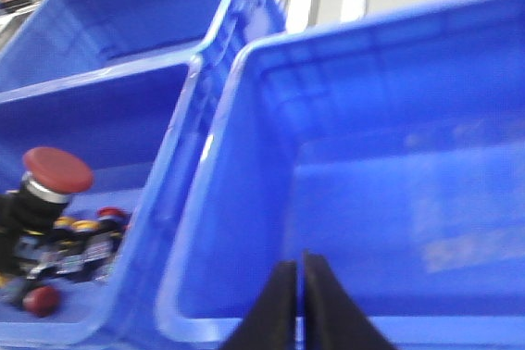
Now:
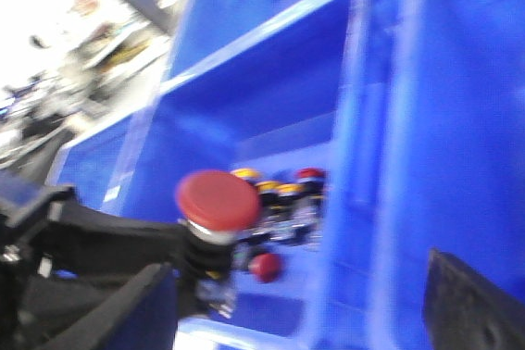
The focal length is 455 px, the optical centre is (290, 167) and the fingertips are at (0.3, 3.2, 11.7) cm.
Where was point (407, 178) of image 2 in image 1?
[207, 198]
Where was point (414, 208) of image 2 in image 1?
[208, 222]
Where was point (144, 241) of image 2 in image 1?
out of view
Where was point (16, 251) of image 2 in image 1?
out of view
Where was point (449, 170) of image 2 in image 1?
[238, 204]
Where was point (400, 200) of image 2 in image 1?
[198, 212]
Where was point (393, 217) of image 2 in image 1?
[190, 223]
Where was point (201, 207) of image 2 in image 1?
[43, 165]
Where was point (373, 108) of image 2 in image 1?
[188, 151]
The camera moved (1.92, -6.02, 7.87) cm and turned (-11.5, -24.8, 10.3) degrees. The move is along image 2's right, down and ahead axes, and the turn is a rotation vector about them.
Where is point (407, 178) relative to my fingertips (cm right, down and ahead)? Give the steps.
In image 1: (207, 198)
Lens distortion: small
Without the rotation = (207, 198) rotated by (11.5, 24.8, -10.3) degrees = (406, 101)
Parallax in y = 101 - 178 = -77 px
Pixels from centre = 101 - 167 = -66 px
Depth = (focal length * move down - pixels from centre * move ahead) / parallax = (455 * (-6.02) - (-66) * 7.87) / (-77) = (-2739.1 - (-519.42)) / (-77) = -2219.68 / (-77) = 28.8 cm
Right of the camera = (x - centre x) * depth / focal length = (407 - 290) * 28.8 / 455 = 7.4 cm
Down from the camera = (y - centre y) * depth / focal length = (178 - 167) * 28.8 / 455 = 0.7 cm
Offset = (right, down, depth) - fingertips = (7.4, 0.7, 28.8) - (0.3, 3.2, 11.7) = (7.1, -2.5, 17.1) cm
Would closing now pinch that exact spot? no
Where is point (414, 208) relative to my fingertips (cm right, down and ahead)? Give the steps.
In image 1: (208, 222)
Lens distortion: small
Without the rotation = (208, 222) rotated by (11.5, 24.8, -10.3) degrees = (411, 125)
Parallax in y = 125 - 208 = -83 px
Pixels from centre = 125 - 167 = -42 px
Depth = (focal length * move down - pixels from centre * move ahead) / parallax = (455 * (-6.02) - (-42) * 7.87) / (-83) = (-2739.1 - (-330.54)) / (-83) = -2408.56 / (-83) = 29.0 cm
Right of the camera = (x - centre x) * depth / focal length = (414 - 290) * 29.0 / 455 = 7.9 cm
Down from the camera = (y - centre y) * depth / focal length = (208 - 167) * 29.0 / 455 = 2.6 cm
Offset = (right, down, depth) - fingertips = (7.9, 2.6, 29.0) - (0.3, 3.2, 11.7) = (7.6, -0.6, 17.3) cm
Would closing now pinch that exact spot? no
